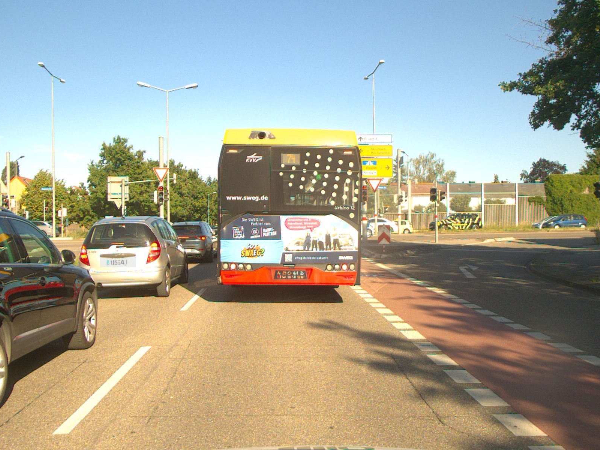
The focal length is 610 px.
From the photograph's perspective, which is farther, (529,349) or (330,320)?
(330,320)

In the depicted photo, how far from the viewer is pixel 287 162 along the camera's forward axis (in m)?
10.5

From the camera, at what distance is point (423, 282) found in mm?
14927

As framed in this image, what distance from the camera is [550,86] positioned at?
14.0 meters

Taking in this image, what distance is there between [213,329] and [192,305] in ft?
8.23

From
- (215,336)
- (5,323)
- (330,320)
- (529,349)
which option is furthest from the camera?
(330,320)

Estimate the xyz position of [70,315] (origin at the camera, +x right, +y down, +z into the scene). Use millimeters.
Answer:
(-2538, 959, 6669)

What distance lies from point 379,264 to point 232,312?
1101 cm

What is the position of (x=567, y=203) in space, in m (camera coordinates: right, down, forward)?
(29.35, -2.22, 66.76)

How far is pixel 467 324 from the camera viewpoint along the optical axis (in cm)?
897

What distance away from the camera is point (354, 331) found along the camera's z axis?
27.9 ft

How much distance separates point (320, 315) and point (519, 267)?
12128 millimetres

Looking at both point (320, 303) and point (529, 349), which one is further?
point (320, 303)

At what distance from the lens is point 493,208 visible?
220ft

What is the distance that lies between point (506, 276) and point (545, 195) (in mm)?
55805

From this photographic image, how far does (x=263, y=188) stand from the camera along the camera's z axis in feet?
34.4

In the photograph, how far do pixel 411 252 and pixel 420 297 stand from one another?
1486 centimetres

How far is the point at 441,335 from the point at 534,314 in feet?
9.24

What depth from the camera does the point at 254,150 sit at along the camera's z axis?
34.5ft

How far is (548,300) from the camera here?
39.2 ft

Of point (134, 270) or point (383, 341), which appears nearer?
point (383, 341)

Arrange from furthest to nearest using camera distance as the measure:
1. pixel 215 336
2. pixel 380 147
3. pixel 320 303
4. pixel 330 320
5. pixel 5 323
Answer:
pixel 380 147, pixel 320 303, pixel 330 320, pixel 215 336, pixel 5 323

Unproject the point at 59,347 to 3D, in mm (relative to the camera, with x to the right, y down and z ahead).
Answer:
(-2946, 1430, 7403)
